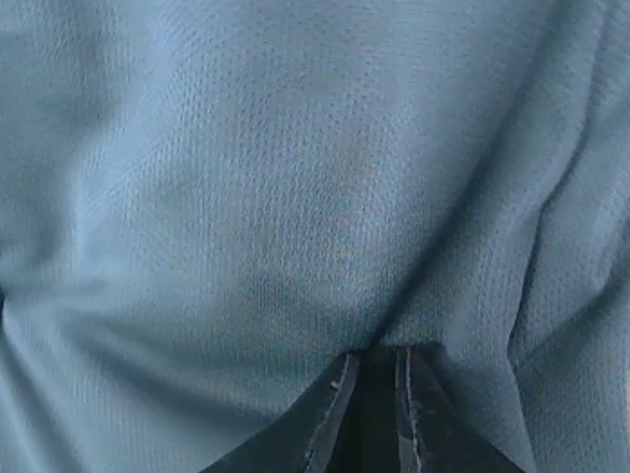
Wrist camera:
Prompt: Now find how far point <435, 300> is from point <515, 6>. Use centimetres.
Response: Approximately 5.4cm

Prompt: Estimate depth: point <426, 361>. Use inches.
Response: Approximately 5.4in

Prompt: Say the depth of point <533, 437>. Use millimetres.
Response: Approximately 136mm

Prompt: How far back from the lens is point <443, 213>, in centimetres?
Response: Approximately 12.7cm

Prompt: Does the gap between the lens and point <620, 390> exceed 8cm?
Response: Yes

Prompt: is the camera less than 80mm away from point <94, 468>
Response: No

